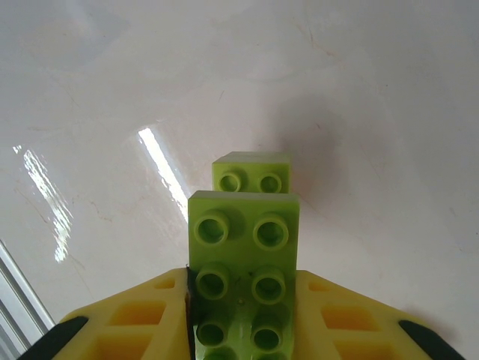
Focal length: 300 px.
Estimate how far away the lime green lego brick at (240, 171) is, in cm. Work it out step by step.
Real size ≈ 3.2 cm
Edges: (212, 171), (289, 173)
Apparent size = √((289 - 212)² + (173 - 171)²) = 77 px
Depth = focal length · real size / apparent size = 300 · 3.2 / 77 = 12.5 cm
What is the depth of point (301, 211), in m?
0.20
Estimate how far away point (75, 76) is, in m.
0.21
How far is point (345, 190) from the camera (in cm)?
18.7
